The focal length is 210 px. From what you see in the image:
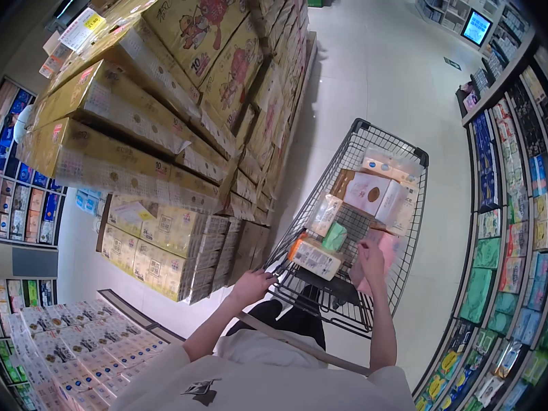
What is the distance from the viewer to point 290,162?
1620 millimetres

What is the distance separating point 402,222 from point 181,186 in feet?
2.420

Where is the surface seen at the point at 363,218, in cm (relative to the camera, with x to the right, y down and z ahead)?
(44.5, 6.4, 98.1)

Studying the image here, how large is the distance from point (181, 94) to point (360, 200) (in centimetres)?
68.5

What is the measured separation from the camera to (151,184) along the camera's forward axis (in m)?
0.345

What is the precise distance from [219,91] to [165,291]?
63.4cm

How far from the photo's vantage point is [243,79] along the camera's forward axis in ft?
2.082

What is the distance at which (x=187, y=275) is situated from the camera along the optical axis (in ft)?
1.997

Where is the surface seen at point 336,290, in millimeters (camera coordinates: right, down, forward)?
(235, 313, 712)

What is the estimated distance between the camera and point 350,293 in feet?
2.413

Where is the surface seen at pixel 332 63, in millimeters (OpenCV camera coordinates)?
(587, -1388, 1669)

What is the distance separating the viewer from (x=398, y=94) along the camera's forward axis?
4.992 feet

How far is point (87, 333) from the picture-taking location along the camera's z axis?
82.7 cm

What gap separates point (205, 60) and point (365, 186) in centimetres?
70.0

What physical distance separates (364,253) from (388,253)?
22.6cm

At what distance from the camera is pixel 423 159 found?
690 millimetres

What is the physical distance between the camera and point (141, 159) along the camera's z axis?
316 mm
